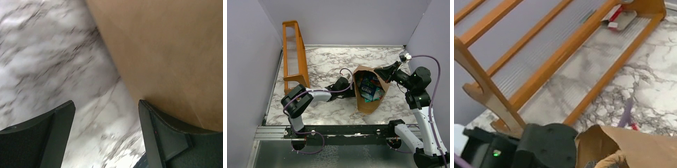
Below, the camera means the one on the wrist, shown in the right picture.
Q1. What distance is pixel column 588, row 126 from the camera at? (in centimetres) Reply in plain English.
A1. The z-distance from the camera to pixel column 588, row 126 is 68.2 cm.

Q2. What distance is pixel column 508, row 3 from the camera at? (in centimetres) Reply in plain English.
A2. The z-distance from the camera to pixel column 508, row 3 is 53.0 cm.

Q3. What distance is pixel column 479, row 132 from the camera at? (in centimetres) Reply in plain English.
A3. The z-distance from the camera to pixel column 479, row 132 is 38.8 cm.

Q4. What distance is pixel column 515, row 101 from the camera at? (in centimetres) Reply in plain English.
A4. The z-distance from the camera to pixel column 515, row 101 is 57.2 cm.

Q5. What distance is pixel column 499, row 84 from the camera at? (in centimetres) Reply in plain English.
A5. The z-distance from the camera to pixel column 499, row 84 is 65.4 cm.

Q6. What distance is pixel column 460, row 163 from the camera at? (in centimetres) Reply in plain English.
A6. The z-distance from the camera to pixel column 460, row 163 is 35.1 cm.

